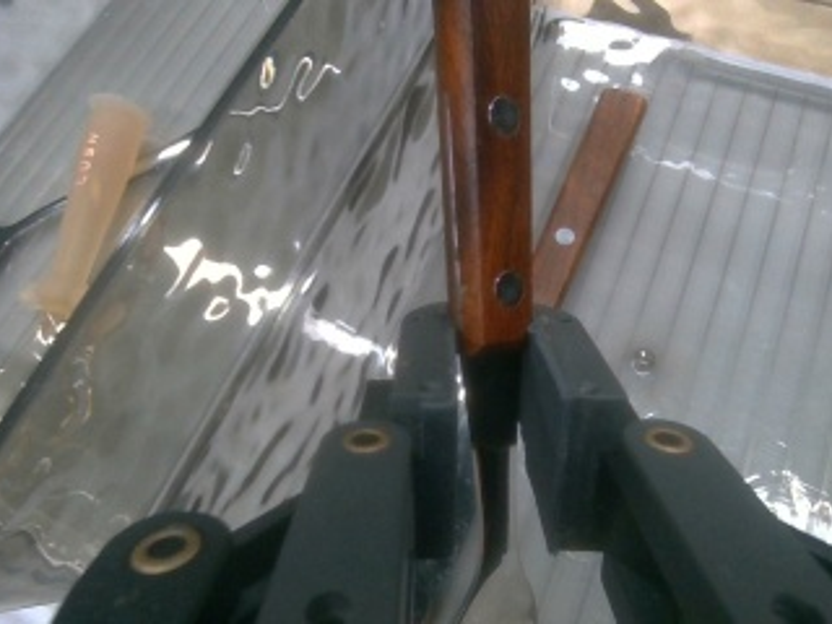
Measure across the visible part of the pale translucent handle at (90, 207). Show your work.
Physical size ≈ 8.2 cm
Endpoints: (54, 321), (124, 103)
Size in pixels = √((124 - 54)² + (321 - 103)²) = 229 px
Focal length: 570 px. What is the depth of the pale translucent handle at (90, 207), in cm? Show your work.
Distance from the camera = focal length × physical size / size in pixels = 570 × 8.2 / 229 = 20.4 cm
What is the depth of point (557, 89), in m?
0.21
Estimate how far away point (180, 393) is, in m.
0.15
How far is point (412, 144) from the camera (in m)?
0.21
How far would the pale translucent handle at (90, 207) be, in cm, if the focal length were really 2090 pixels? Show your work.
Distance from the camera = focal length × physical size / size in pixels = 2090 × 8.2 / 229 = 74.8 cm
